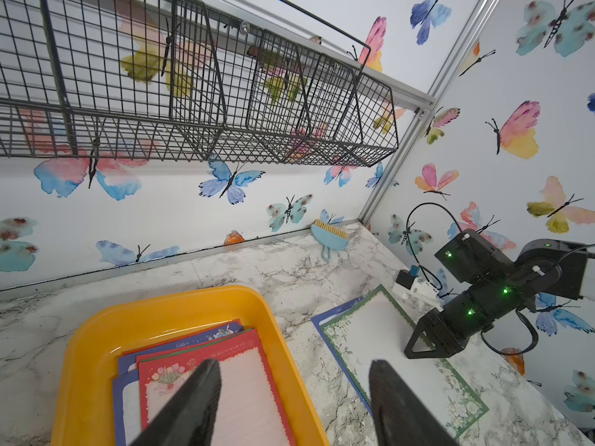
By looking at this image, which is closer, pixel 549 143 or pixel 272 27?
pixel 272 27

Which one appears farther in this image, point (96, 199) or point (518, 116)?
point (518, 116)

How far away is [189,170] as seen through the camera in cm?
41.0

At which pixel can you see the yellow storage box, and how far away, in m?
(163,304), 0.345 m

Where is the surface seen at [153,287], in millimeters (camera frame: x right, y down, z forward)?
(-251, 105, 426)

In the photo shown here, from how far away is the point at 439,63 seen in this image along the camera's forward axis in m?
0.666

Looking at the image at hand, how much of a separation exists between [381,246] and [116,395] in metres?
0.727

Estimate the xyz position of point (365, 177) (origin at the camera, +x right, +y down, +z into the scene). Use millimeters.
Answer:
(217, -133, 803)

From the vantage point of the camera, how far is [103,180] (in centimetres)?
33.8

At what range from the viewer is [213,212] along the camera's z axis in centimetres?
49.4

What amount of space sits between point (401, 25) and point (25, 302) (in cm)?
77.6

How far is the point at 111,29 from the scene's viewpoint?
258mm

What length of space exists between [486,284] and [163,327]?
480 mm

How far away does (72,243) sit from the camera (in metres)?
0.361

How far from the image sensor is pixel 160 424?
0.204ft

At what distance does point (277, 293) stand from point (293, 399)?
0.686 ft

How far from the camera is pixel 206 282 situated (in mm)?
475

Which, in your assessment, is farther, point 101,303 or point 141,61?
point 101,303
